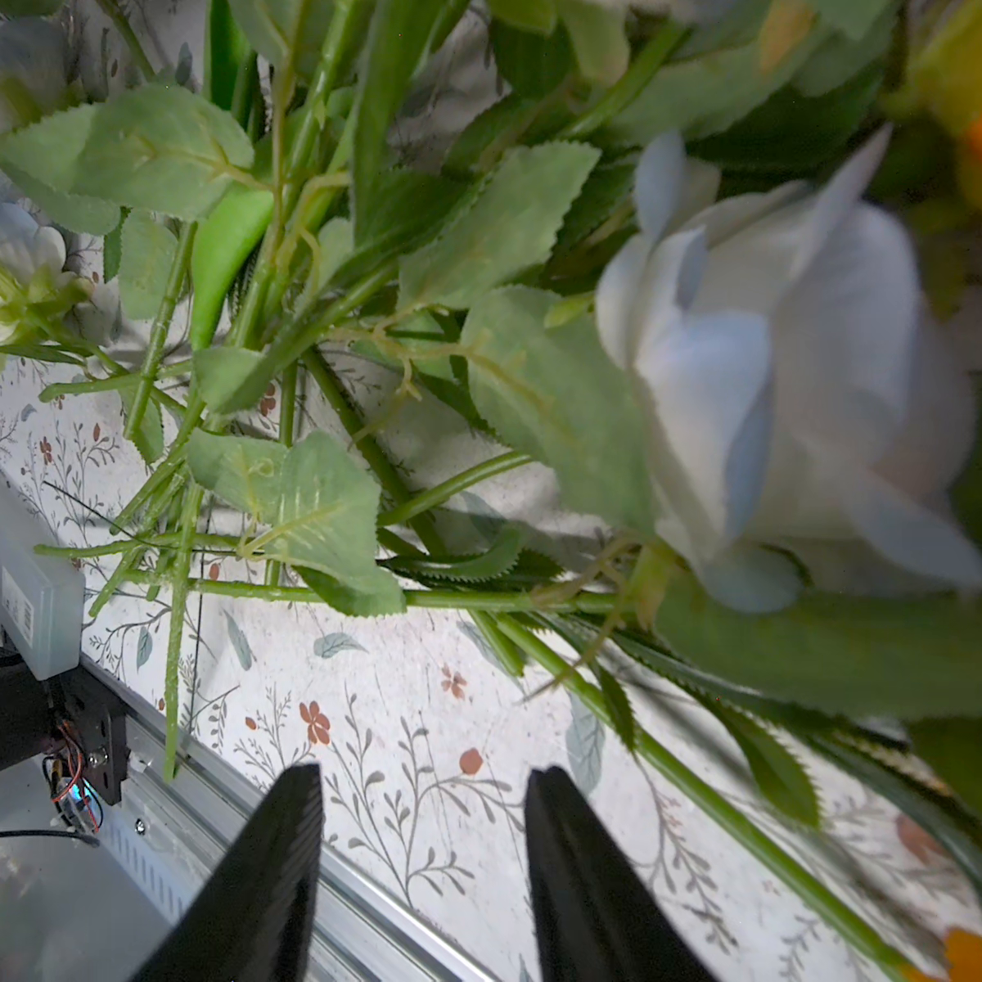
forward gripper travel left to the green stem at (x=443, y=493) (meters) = 0.086
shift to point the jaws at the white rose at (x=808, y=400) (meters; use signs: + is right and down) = 0.048, -0.065
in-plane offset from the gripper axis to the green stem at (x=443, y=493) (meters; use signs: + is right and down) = 0.003, -0.010
